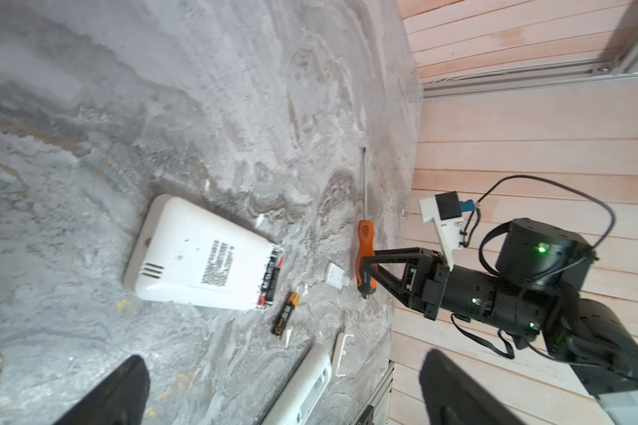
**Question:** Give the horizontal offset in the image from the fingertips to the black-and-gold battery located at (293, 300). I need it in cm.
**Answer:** 1.3 cm to the right

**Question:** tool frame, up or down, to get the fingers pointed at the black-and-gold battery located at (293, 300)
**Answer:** down

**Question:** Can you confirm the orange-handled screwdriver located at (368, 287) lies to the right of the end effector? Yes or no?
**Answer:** yes

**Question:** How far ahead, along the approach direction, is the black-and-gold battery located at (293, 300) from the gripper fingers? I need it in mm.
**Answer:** about 151 mm

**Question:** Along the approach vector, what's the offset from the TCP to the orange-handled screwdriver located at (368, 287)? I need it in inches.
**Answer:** about 10.3 in

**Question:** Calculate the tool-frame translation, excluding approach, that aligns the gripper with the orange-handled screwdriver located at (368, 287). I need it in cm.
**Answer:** 13.1 cm to the right, 20.0 cm down

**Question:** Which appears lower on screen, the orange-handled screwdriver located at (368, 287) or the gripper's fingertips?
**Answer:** the gripper's fingertips

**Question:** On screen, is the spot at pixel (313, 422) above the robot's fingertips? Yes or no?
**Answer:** no

